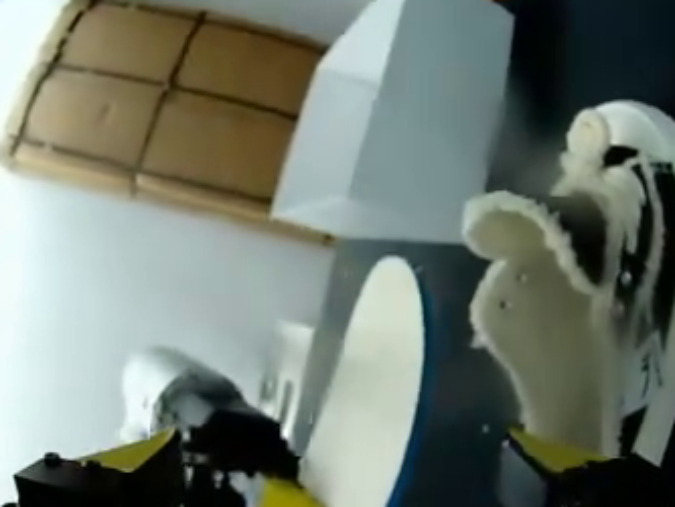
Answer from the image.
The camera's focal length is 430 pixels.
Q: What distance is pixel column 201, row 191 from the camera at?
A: ~1.416 m.
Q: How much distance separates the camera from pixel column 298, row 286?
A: ~1.625 m.
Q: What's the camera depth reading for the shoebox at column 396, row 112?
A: ~0.386 m.
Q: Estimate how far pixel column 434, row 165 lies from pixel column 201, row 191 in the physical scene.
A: ~1.164 m.
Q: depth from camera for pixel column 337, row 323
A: ~0.701 m.
